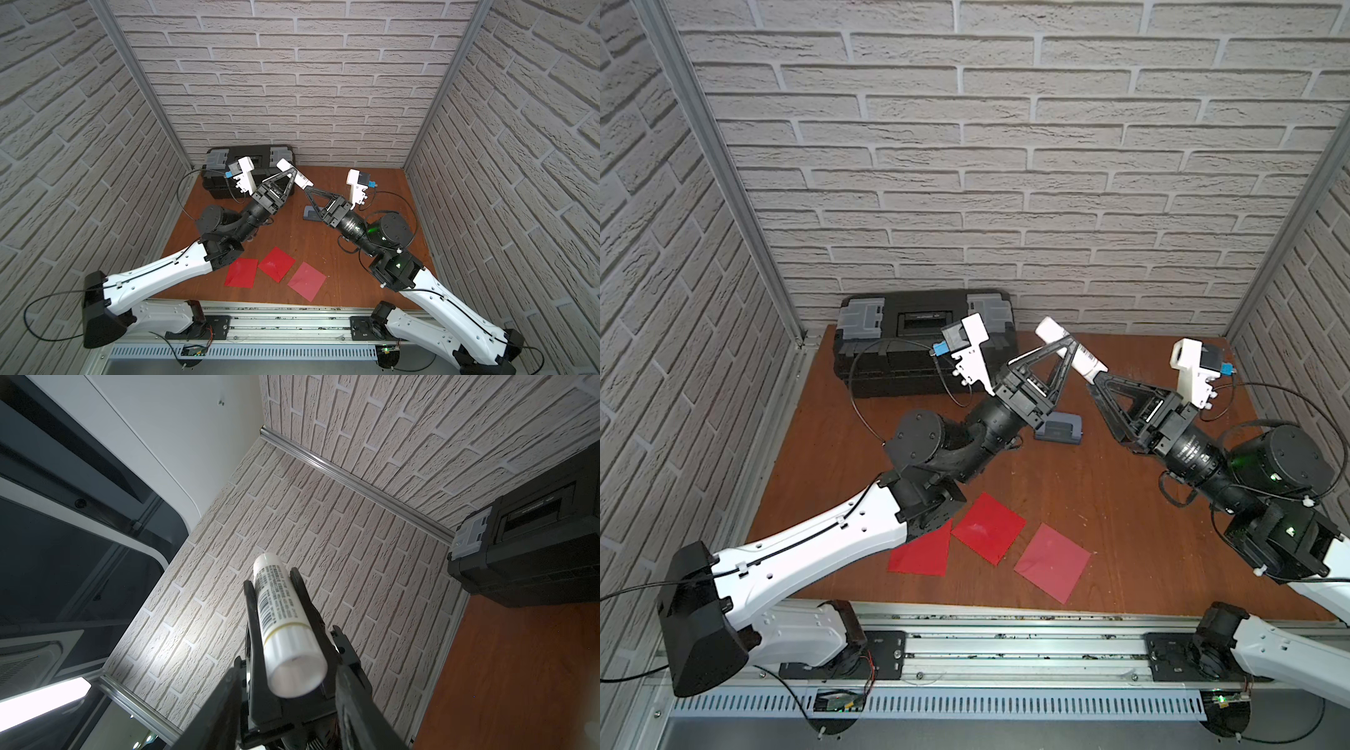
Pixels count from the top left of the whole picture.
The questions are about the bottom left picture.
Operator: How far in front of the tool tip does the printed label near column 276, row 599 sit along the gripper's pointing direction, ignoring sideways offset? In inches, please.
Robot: Approximately 1.2 inches.
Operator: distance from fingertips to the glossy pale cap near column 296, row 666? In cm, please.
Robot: Around 1.3 centimeters, I'd say.
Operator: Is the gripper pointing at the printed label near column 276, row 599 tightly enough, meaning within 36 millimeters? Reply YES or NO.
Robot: YES
